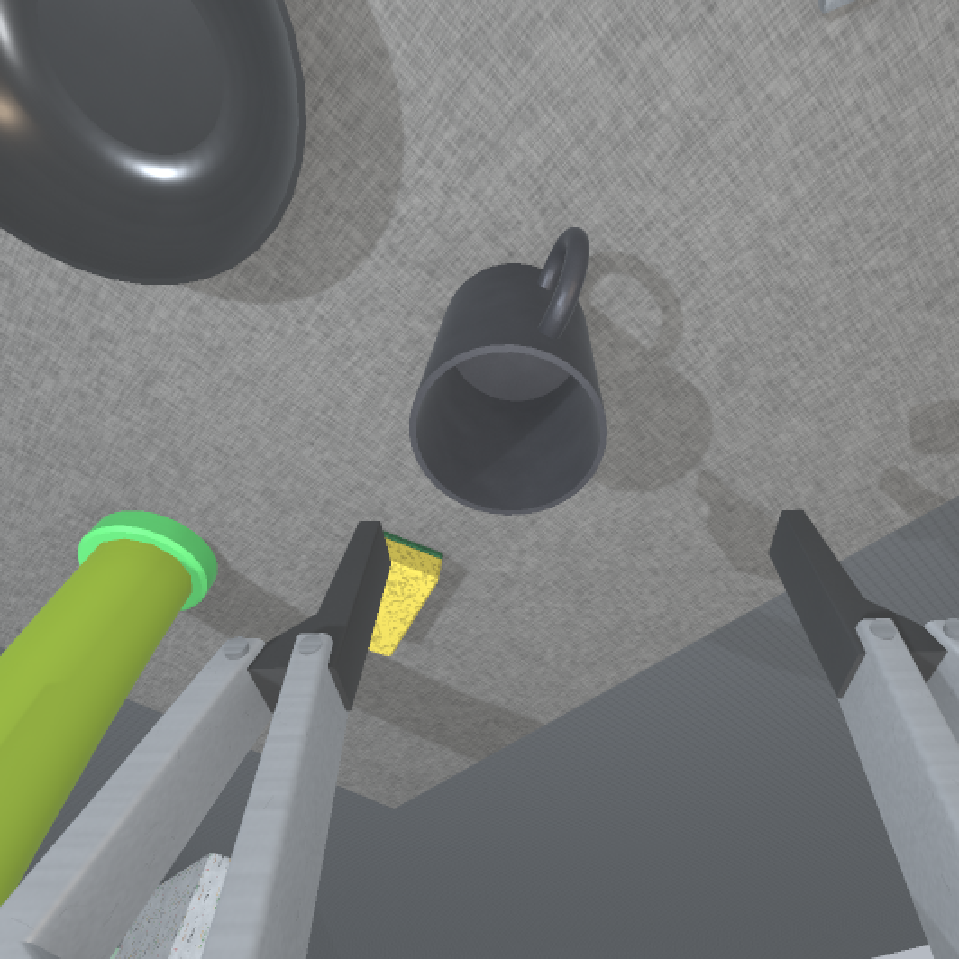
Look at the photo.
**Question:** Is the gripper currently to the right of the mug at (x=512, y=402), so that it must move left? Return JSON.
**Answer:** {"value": true}

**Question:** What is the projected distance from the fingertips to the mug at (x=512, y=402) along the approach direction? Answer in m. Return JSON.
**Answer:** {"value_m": 0.203}

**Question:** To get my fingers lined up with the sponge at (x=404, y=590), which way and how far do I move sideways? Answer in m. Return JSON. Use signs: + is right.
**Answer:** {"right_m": -0.108}

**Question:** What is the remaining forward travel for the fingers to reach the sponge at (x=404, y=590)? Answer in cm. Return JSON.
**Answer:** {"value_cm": 17.7}

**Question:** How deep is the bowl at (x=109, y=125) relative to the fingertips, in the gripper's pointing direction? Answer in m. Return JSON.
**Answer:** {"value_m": 0.211}

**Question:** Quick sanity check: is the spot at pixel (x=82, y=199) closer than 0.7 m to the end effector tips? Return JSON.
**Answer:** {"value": true}

